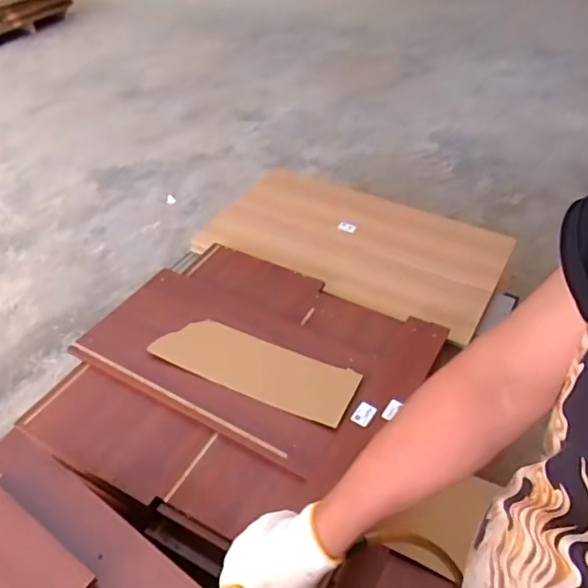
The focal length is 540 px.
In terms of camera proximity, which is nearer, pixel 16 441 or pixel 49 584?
pixel 49 584

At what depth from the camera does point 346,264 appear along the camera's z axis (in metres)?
1.690

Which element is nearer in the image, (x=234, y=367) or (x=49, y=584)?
(x=49, y=584)

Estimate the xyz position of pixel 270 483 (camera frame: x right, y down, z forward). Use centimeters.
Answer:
(-4.8, 38.4, 109.3)

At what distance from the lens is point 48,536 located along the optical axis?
36.33 inches

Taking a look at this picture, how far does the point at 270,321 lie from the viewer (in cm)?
147.7

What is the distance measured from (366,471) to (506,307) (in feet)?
4.053

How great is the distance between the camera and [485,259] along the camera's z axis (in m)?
1.737

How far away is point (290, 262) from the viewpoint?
1.645 metres

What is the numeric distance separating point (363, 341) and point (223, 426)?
429 millimetres

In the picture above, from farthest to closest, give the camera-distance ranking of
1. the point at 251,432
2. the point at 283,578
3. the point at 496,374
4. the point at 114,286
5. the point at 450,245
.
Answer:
the point at 114,286 → the point at 450,245 → the point at 251,432 → the point at 283,578 → the point at 496,374

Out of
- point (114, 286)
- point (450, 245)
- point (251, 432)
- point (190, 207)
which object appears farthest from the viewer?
point (190, 207)

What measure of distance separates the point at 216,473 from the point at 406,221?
1195 millimetres

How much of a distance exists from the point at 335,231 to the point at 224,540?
1.085 metres

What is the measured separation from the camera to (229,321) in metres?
1.455

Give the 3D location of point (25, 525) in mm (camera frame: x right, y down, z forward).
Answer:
(-461, 397, 928)

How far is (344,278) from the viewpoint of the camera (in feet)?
5.358

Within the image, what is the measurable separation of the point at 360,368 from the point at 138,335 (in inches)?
22.63

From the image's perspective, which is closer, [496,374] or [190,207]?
[496,374]

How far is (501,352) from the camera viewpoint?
0.467 metres

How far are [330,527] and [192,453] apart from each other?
0.734 metres

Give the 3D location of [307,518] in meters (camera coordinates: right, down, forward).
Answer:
(0.014, 0.227, 0.546)

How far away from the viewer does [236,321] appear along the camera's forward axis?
1.452 meters
